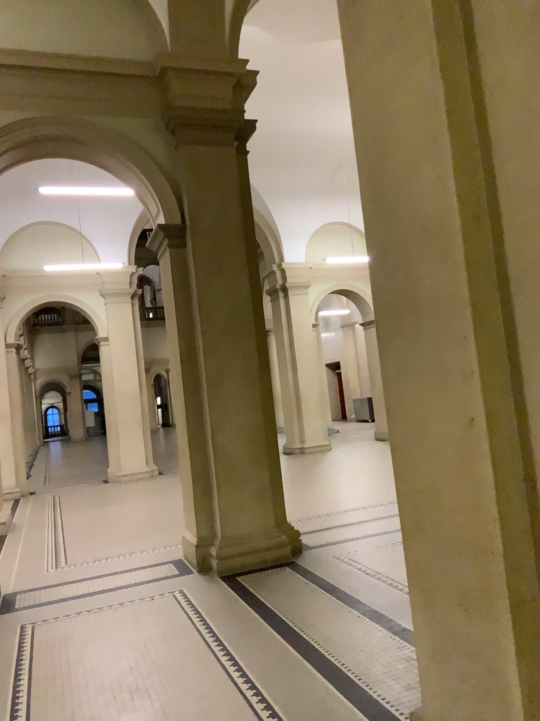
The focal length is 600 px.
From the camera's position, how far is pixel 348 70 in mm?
2211

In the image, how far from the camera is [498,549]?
5.55 ft

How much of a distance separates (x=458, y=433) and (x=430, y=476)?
0.71 feet

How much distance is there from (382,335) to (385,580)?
9.92 ft

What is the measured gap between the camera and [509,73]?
1.63m

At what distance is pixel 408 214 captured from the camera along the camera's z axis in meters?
1.97

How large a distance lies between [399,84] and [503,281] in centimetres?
76

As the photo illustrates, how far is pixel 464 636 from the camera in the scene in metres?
1.85

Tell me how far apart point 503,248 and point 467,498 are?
2.45 feet

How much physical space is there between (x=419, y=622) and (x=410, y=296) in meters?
1.14

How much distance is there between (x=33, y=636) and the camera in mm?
4195

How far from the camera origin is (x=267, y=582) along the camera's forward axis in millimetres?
4762

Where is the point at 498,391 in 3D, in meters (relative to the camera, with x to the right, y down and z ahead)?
(0.66, 0.11, 1.73)

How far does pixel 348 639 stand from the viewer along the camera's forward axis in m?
3.57

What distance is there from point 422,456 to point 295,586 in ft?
9.86

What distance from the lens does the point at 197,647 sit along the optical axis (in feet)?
12.1

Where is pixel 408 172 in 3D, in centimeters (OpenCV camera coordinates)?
(45, -59, 195)

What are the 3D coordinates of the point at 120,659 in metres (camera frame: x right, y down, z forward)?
(-0.90, 1.87, 3.65)
